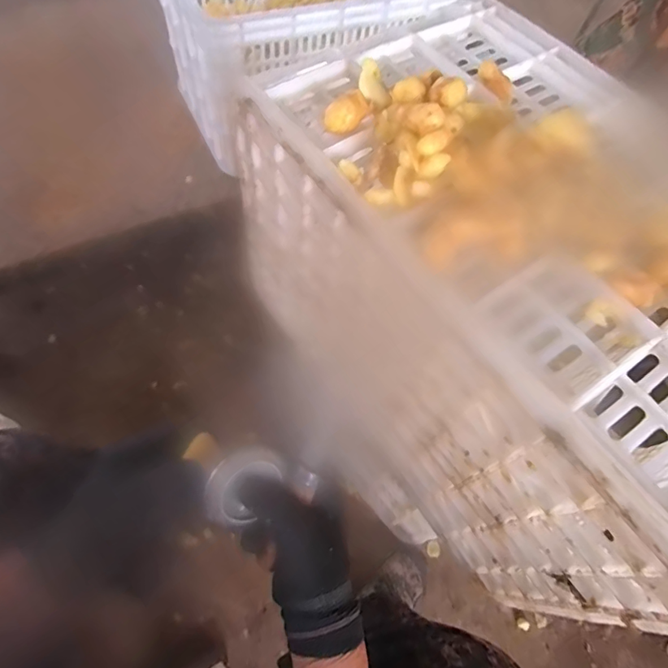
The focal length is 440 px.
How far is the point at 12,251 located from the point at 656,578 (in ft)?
2.929

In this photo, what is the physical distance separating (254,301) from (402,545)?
544 millimetres

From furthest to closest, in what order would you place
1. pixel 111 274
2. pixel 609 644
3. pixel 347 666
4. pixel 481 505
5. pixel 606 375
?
pixel 111 274 > pixel 609 644 > pixel 481 505 > pixel 347 666 > pixel 606 375

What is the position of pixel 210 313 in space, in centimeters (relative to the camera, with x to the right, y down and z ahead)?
(-26.0, -4.2, 92.7)

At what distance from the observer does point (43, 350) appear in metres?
0.949

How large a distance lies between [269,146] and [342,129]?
7.5 cm

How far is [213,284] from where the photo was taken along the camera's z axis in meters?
0.944

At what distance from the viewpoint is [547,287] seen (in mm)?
291

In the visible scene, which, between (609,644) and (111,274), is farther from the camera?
(111,274)

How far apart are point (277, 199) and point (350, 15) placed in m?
0.457

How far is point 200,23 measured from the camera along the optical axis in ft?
2.153

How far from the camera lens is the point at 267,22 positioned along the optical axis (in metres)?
0.640

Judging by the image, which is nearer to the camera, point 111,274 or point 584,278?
point 584,278

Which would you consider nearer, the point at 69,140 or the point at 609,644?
the point at 609,644

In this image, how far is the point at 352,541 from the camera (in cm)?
77.0

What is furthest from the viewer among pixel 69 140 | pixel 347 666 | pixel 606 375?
pixel 69 140

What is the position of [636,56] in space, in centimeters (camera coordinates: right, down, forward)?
(42.7, -39.2, 62.2)

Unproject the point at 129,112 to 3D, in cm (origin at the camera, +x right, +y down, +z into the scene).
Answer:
(-41.3, -44.6, 88.8)

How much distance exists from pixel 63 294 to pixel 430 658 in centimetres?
94.8

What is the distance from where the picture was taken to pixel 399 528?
29.32 inches

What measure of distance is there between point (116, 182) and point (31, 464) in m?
0.627

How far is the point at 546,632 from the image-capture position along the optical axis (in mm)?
710

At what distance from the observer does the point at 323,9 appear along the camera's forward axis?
0.669 meters
